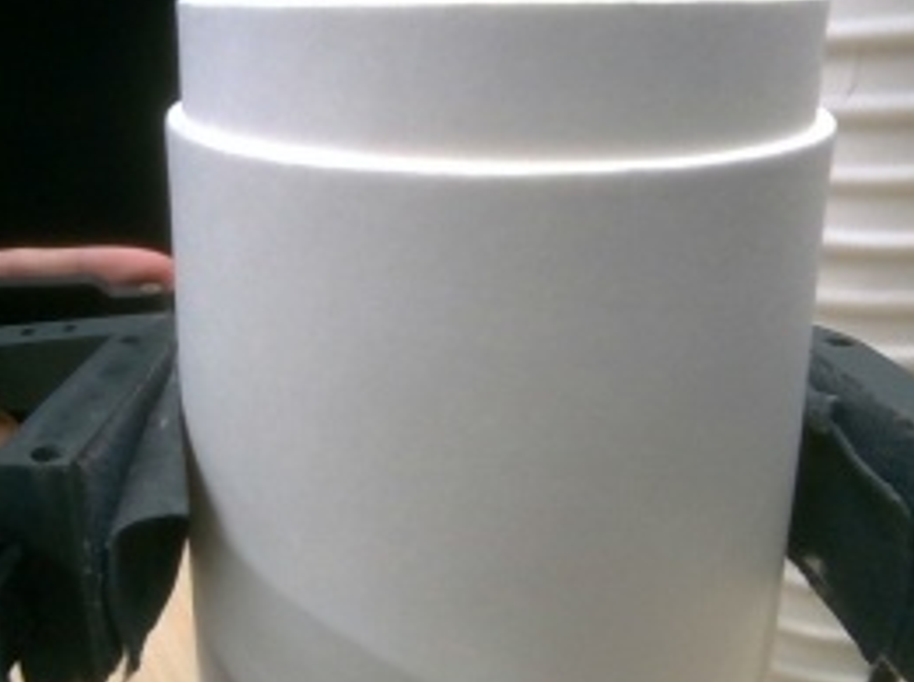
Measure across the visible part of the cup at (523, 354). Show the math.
Real size: about 5.7 cm
Endpoints: (180, 354), (807, 354)
Size in pixels = 807 - 180 = 627 px
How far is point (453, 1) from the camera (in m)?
0.05
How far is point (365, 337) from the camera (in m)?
0.06
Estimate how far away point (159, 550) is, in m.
0.07
